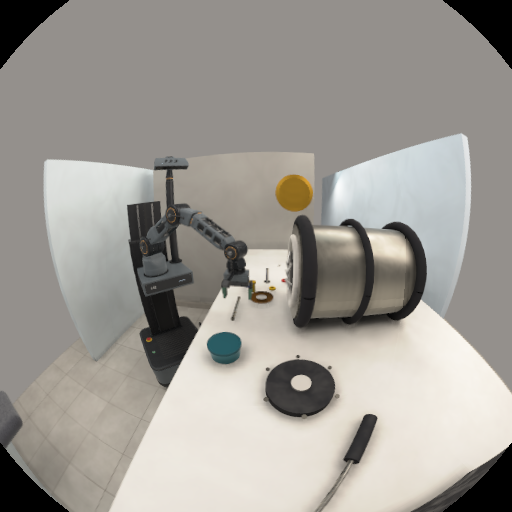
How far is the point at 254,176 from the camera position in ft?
5.481

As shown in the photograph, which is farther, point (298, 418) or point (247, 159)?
point (247, 159)

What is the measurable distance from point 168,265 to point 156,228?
1.136ft

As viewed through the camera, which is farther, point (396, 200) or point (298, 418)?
point (396, 200)

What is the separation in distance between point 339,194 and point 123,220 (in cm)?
273.8

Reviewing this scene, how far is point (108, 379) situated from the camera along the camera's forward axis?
94.7 cm

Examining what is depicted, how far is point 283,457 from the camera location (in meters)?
0.223

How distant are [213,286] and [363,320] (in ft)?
5.404

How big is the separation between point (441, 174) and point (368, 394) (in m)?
1.145

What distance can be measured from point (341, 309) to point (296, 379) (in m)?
0.282

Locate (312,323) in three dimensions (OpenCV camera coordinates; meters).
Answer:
(0.217, 0.260, 0.681)

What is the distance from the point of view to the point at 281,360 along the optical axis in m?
0.510

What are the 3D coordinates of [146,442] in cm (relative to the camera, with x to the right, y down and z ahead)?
(-23.7, 40.4, 21.9)

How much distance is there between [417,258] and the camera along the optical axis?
0.498 meters

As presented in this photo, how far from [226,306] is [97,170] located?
5.221 ft

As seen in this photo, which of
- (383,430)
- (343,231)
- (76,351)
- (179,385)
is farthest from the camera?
(76,351)

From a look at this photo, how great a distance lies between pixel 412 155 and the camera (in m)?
0.857

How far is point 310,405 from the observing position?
332mm

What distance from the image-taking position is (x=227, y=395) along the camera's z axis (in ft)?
1.272

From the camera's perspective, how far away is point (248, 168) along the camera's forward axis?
165.2 centimetres

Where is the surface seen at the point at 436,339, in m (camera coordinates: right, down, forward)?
(0.703, 0.325, 0.452)

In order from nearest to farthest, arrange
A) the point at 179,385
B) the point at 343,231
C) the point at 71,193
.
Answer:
the point at 179,385
the point at 343,231
the point at 71,193
